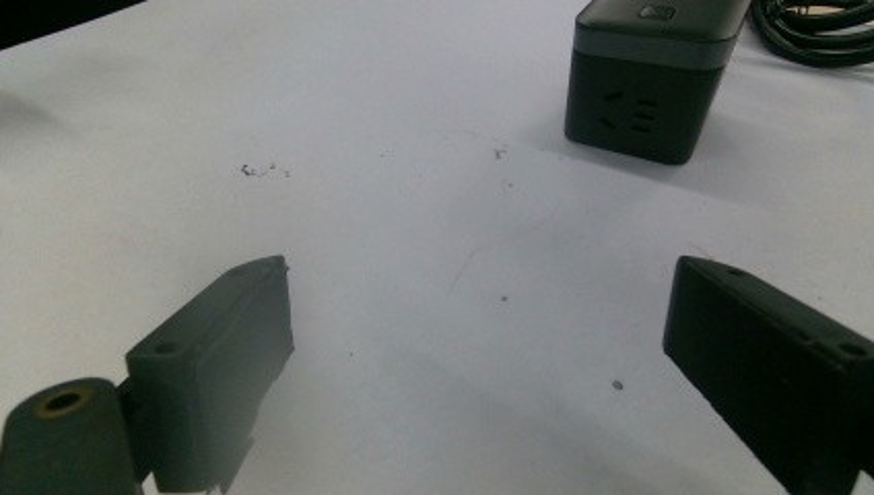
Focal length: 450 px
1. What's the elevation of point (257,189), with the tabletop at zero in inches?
0.0 inches
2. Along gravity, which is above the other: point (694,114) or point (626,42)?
point (626,42)
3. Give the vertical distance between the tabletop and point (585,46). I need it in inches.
1.9 inches
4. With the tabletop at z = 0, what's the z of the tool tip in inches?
1.8 inches
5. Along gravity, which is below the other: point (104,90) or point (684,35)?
point (104,90)
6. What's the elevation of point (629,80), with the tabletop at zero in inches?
1.4 inches
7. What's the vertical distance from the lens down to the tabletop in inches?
5.2 inches
